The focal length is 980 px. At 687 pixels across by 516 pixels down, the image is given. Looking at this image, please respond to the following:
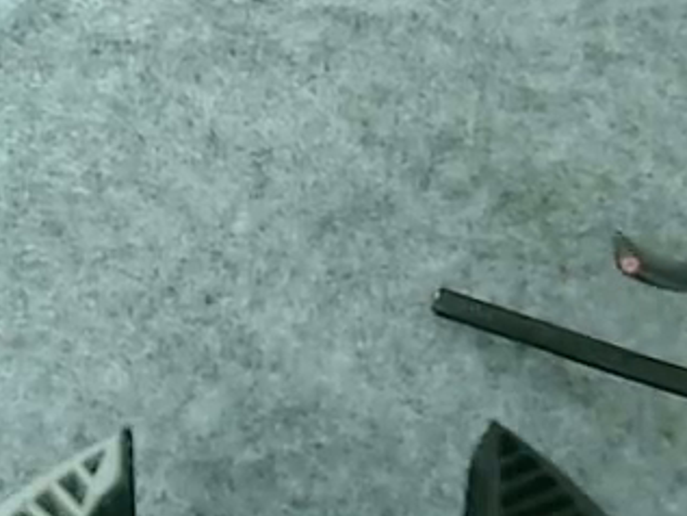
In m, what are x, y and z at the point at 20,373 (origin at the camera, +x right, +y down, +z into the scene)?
(-0.057, 0.021, 0.168)

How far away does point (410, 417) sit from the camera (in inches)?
7.19

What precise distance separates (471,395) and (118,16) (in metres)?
0.100

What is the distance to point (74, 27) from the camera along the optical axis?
186 mm

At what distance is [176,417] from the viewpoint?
0.173m

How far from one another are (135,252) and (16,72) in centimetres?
4.2

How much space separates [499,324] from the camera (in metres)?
0.189

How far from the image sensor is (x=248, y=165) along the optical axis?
0.187 m

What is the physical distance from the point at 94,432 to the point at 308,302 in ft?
0.151

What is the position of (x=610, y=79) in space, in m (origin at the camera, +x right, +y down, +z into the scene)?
(0.054, -0.037, 0.210)

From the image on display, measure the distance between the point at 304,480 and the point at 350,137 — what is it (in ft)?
0.219

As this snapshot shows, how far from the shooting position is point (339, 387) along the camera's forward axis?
18.1 cm

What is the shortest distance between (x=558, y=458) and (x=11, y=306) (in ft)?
0.343

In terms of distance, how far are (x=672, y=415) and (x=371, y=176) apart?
0.073m

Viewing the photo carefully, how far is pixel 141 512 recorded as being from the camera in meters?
0.167

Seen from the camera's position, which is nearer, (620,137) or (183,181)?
(183,181)

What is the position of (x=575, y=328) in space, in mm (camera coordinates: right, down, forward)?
(44, 14, 194)

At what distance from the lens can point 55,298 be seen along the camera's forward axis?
17.3 cm

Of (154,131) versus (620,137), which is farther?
(620,137)

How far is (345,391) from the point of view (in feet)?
0.593
